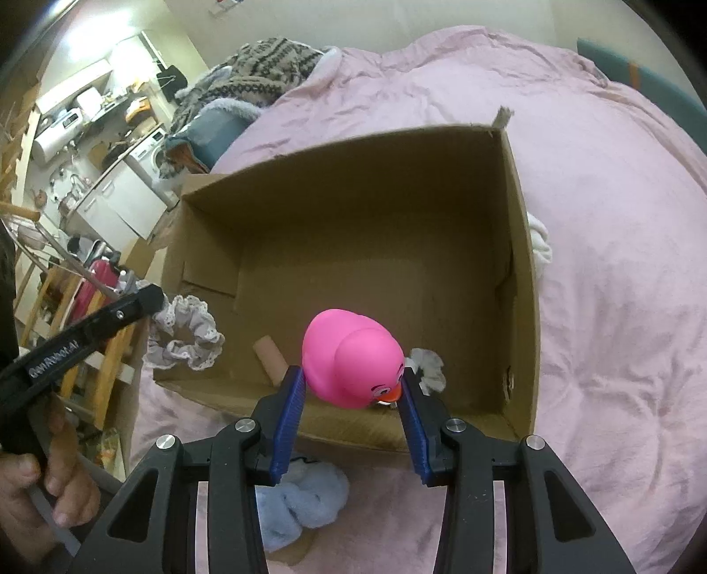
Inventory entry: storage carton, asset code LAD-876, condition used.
Does the pink duck at (354,360) fall at a range of less than 5 centimetres from the camera? Yes or no?
No.
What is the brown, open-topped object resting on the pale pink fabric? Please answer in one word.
Box
What is the depth value of the spot at (270,356) in cm? Number only.
25.7
Estimate depth: the grey fluffy scrunchie at (427,367). Use cm. Number only.
20.4
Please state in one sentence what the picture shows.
The picture shows a gripper holding a pink toy duck over an open cardboard container on a bed.
Check whether the distance from the camera to the spot at (301,501) exceeds 6 centimetres. Yes or no?
Yes.
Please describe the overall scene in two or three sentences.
A gripper with dark jaws and blue tips holds a bright pink rubber duck above an open cardboard box on a pale pink bedspread. A small tan cylinder and some light-coloured fabric items lie in or around the box. A hand is visible at the left, and a cluttered room with white cabinets appears in the background.
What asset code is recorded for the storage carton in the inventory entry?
The recorded asset code is LAD-876.
